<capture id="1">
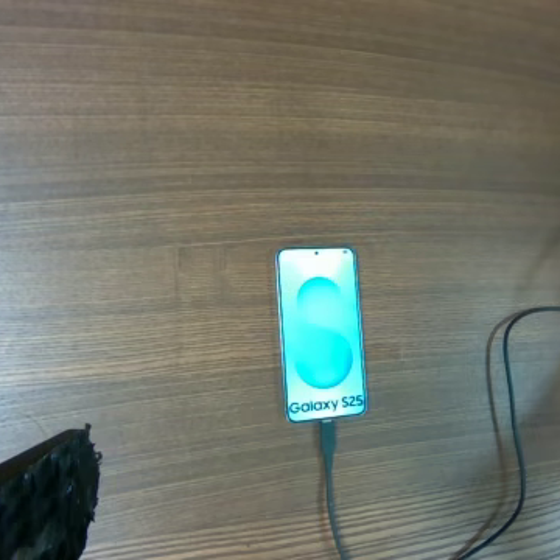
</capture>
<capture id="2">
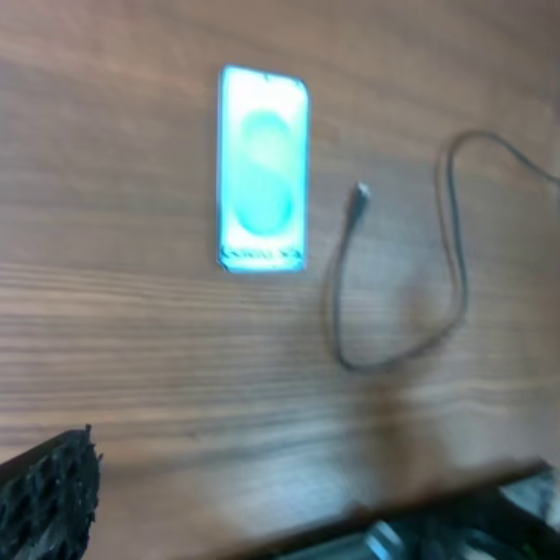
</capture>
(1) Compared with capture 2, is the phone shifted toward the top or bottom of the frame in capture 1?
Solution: Bottom
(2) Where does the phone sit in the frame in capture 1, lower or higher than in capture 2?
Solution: Lower
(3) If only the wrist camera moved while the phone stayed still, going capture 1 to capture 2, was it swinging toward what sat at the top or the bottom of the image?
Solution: The bottom
